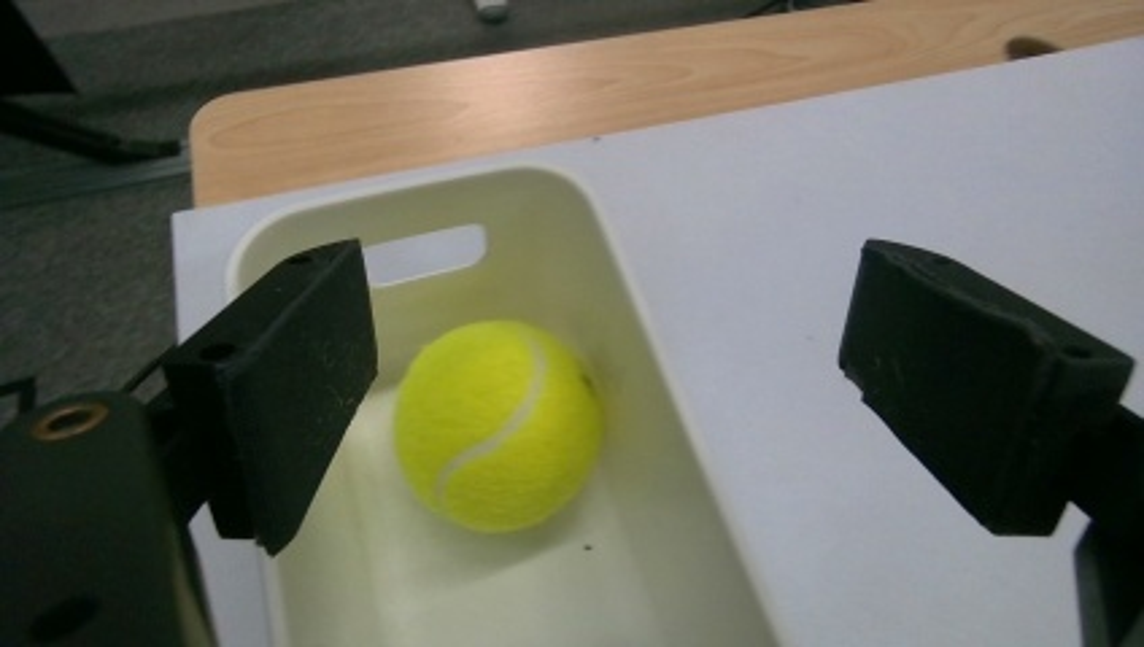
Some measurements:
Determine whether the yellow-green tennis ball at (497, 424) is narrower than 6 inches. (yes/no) Yes.
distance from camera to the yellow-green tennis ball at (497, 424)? 16.4 centimetres.
